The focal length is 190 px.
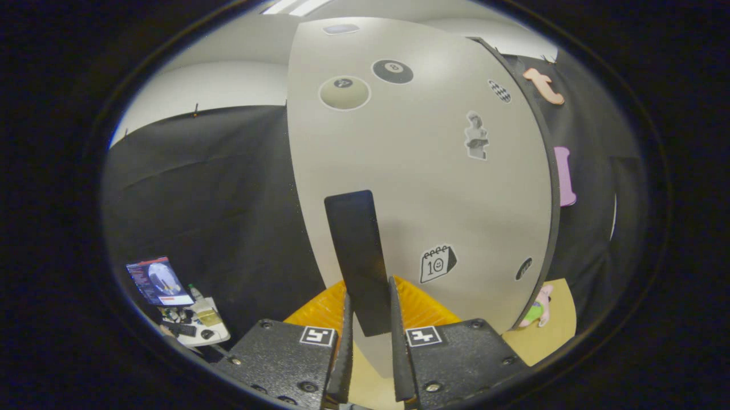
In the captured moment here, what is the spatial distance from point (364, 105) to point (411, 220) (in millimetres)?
124

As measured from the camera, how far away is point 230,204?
760 mm

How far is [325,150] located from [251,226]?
0.943m

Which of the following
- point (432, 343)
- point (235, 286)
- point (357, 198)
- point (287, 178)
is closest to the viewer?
point (432, 343)

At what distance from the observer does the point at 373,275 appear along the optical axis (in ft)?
0.395

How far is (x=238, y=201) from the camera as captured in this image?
31.49 inches

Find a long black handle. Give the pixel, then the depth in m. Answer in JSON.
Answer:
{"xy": [356, 251], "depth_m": 0.117}

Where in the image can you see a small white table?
(199, 333)

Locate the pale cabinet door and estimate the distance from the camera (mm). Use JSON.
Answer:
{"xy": [433, 171], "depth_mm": 150}

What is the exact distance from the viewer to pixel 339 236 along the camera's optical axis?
114 mm

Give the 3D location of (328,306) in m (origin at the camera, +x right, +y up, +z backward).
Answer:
(-0.026, -0.066, -0.099)

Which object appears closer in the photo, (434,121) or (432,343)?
(432,343)

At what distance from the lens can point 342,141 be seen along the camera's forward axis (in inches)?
5.67

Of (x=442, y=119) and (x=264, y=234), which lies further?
(x=264, y=234)

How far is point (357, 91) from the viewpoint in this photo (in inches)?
5.55

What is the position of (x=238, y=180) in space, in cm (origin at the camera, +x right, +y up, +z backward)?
(-69.4, 19.1, -79.5)

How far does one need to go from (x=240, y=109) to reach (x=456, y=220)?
124.2cm

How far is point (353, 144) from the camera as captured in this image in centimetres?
14.5

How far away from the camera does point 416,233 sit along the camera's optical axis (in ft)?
0.502

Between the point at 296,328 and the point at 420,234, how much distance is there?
123mm

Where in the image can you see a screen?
(158, 282)
